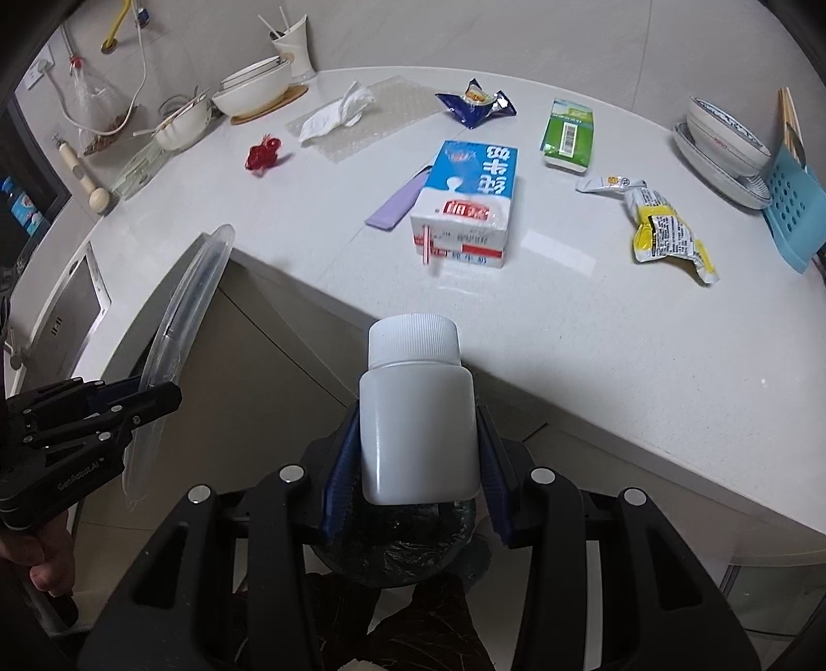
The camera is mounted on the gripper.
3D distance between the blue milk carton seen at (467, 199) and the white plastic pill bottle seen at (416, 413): 15.9 cm
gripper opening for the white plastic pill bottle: 3.9 cm
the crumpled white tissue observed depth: 33.3 cm
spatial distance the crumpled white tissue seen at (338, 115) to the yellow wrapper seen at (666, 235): 39.8 cm
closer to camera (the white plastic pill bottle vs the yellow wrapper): The white plastic pill bottle
